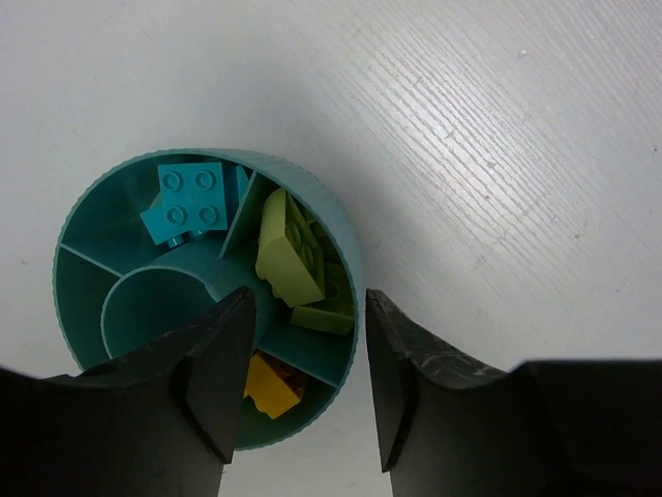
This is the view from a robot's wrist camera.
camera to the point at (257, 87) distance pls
about 0.249 metres
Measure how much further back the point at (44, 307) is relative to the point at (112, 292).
about 0.155 metres
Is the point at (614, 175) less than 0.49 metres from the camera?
yes
